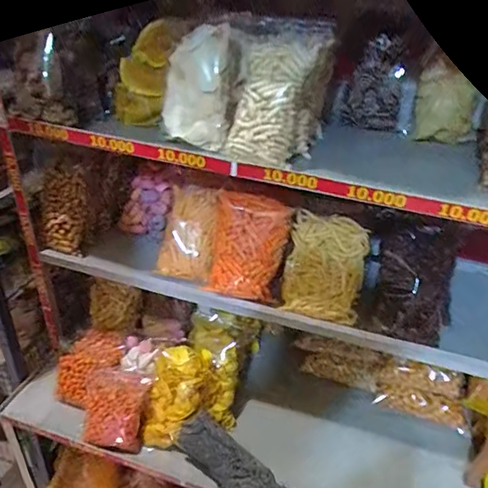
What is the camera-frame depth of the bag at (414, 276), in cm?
85.0
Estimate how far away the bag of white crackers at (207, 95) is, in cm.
69.7
